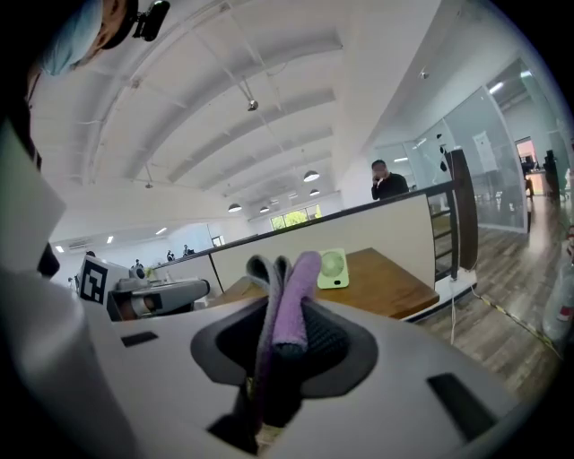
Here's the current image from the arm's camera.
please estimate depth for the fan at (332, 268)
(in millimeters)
538

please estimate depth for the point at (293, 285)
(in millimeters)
97

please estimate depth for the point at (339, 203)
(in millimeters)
5708

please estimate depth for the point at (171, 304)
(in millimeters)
126

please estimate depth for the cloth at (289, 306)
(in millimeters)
86

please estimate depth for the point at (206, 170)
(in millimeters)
4016

